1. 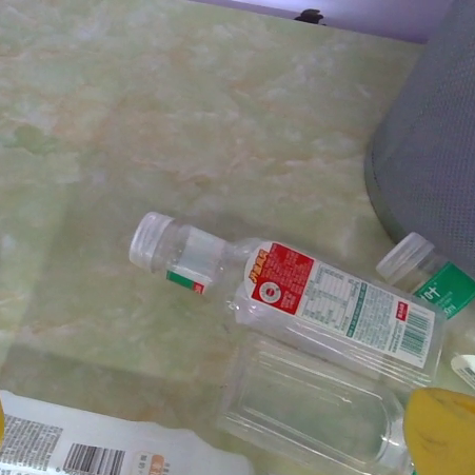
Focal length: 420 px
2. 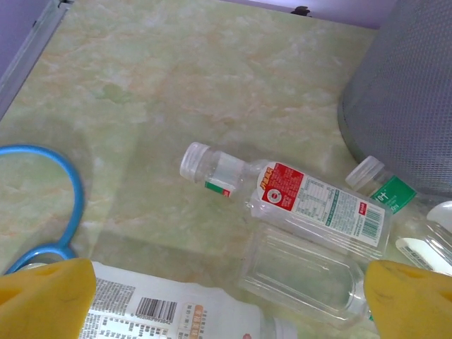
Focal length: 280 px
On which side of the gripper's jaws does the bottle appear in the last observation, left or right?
right
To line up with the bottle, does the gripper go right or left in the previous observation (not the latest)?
right
